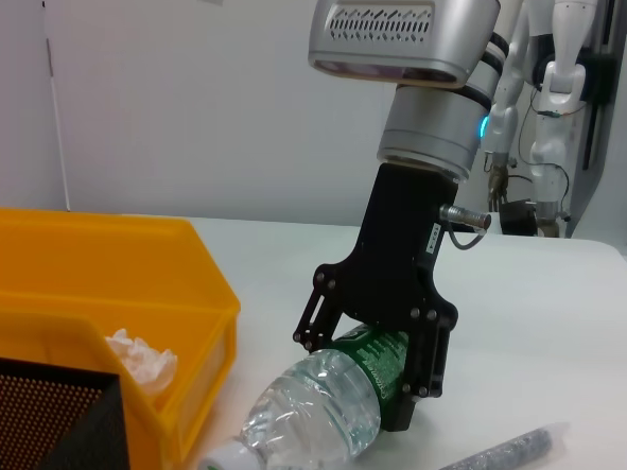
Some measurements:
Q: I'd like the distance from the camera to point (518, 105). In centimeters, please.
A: roughly 218.9 centimetres
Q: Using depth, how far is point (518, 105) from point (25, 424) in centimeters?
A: roughly 213.0 centimetres
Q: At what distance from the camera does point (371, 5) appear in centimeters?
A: roughly 31.8 centimetres
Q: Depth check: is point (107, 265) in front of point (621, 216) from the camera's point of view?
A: yep
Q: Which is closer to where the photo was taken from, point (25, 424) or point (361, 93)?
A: point (25, 424)
